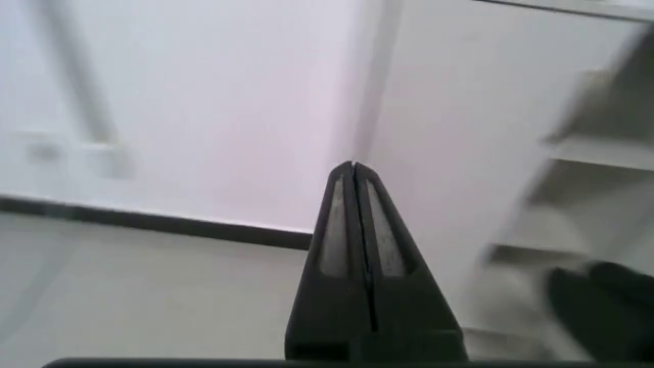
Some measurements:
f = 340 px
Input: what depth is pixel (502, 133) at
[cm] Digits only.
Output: 35.6
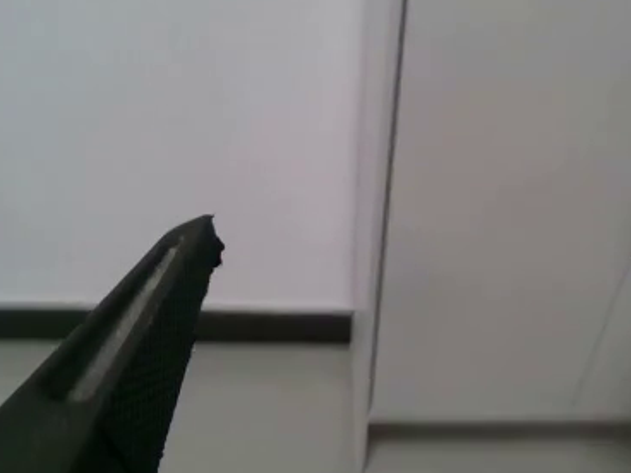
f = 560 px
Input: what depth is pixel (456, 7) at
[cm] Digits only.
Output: 33.4
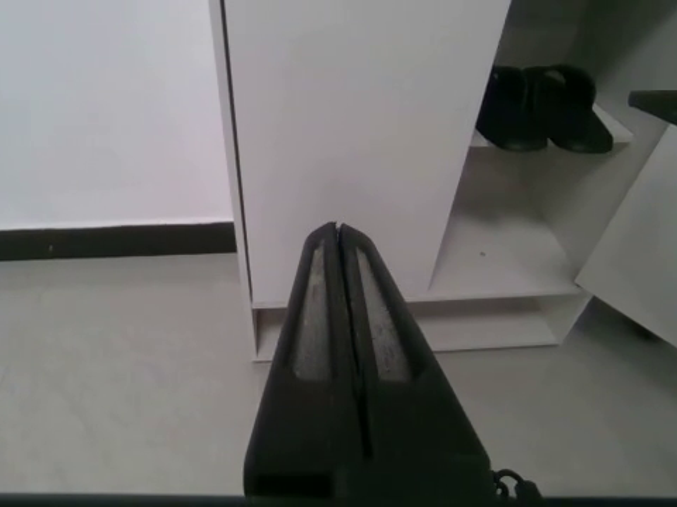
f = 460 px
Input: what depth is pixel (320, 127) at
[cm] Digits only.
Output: 38.0
